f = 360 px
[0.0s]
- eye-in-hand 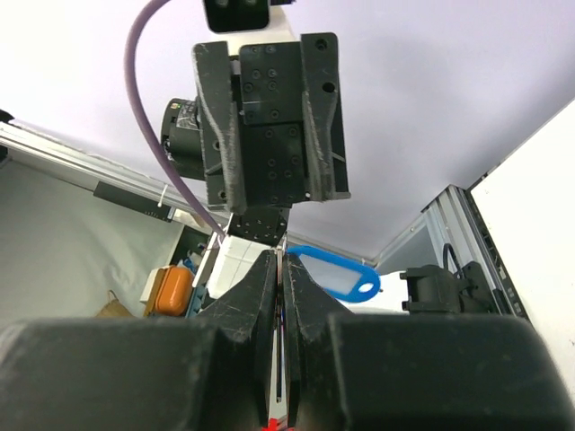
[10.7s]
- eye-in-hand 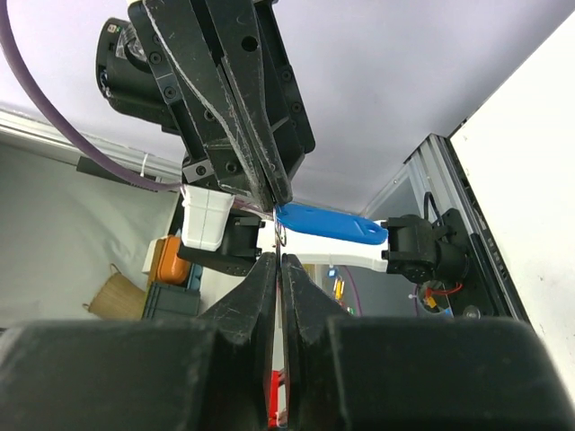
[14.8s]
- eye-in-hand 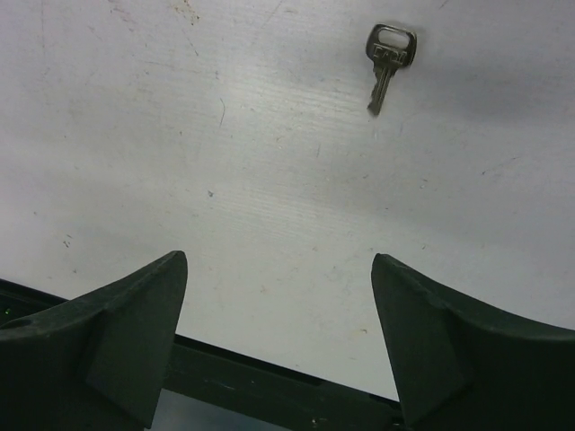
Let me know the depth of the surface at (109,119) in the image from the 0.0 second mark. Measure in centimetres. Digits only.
66.4
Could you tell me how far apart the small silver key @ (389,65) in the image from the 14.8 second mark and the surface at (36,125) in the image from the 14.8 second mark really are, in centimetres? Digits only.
27.3
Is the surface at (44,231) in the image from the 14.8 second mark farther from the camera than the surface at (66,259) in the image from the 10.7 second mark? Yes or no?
no
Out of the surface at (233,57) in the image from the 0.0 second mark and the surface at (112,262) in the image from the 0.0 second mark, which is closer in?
surface at (233,57) in the image from the 0.0 second mark
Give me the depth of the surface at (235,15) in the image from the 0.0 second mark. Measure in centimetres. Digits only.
22.8
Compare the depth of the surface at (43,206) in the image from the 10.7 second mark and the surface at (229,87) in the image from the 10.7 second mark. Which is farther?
surface at (43,206) in the image from the 10.7 second mark
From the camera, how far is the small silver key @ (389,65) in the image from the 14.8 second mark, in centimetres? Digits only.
18.9
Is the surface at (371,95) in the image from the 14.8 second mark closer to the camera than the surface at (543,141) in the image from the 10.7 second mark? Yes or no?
yes
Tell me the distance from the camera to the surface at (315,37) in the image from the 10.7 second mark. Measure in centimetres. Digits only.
56.5
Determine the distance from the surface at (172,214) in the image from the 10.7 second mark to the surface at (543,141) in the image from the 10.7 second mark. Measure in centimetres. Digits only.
290.2
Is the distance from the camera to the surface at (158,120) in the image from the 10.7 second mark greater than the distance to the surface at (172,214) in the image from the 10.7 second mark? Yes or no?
no
